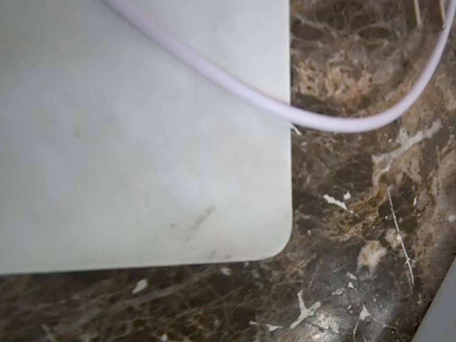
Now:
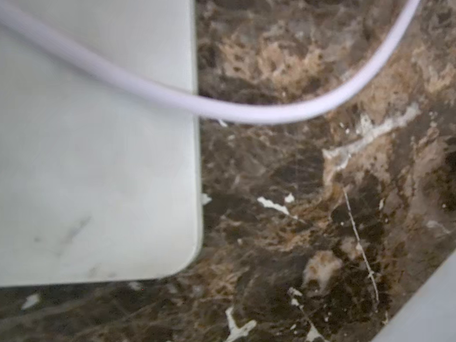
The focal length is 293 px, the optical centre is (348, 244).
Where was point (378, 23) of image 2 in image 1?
[412, 54]
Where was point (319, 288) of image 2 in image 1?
[369, 273]
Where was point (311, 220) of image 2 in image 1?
[363, 214]
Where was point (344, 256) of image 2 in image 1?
[388, 245]
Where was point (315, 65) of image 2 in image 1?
[366, 86]
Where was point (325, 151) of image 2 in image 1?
[374, 157]
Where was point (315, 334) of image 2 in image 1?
[366, 313]
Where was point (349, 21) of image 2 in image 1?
[391, 52]
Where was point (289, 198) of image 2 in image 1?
[346, 196]
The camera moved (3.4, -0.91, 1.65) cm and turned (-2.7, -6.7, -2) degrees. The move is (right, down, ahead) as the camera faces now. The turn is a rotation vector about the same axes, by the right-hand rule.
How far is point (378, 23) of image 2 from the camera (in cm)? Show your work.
In image 1: (412, 54)
Lens distortion: small, but non-square pixels can throw off triangulation
Estimated depth ≈ 10.2 cm
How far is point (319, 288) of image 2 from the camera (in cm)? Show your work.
In image 1: (369, 273)
Lens distortion: small
Without the rotation = (369, 273) rotated by (2.7, 6.7, 2) degrees = (403, 261)
Shift in x = 403 − 319 = 84 px
Pixels from centre = 403 − 348 = 55 px
Depth = (focal length × move right − pixels from centre × move ahead) ÷ shift = (293 × 3.4 − 55 × 1.65) ÷ 84 = (996.2 − 90.75) ÷ 84 = 905.45 ÷ 84 = 10.8 cm
